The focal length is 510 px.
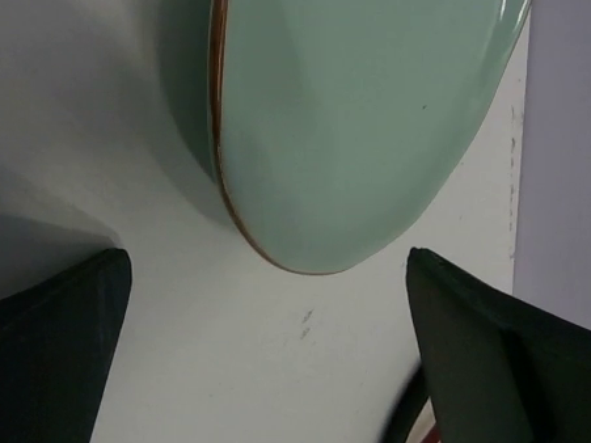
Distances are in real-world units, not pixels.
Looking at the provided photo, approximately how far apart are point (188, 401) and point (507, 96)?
0.269m

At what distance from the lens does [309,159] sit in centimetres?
18.4

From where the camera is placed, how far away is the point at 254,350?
21.9cm

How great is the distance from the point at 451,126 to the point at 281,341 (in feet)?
0.456

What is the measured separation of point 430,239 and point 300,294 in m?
0.129

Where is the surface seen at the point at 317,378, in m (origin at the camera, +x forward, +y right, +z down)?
(0.281, 0.012, 0.085)

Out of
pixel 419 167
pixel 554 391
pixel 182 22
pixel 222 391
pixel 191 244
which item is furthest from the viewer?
pixel 419 167

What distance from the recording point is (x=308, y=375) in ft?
0.887

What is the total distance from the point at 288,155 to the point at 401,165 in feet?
0.290

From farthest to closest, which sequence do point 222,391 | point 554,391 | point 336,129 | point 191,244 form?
point 222,391
point 336,129
point 191,244
point 554,391

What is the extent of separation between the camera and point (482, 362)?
9.4 cm

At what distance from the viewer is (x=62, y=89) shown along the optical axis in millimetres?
111

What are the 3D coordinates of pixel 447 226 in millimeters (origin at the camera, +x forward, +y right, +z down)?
(341, 100, 3)

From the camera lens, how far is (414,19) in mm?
200

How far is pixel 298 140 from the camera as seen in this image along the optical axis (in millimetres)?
173

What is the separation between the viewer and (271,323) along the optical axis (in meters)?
0.220

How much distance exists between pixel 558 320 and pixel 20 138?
0.113 metres

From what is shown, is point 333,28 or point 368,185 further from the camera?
point 368,185

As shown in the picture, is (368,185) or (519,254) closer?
(368,185)

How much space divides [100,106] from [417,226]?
21.7cm

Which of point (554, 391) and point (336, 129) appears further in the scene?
point (336, 129)

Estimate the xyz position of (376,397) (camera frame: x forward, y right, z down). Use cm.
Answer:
(37.5, 5.8, 12.7)

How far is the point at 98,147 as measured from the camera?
123 mm
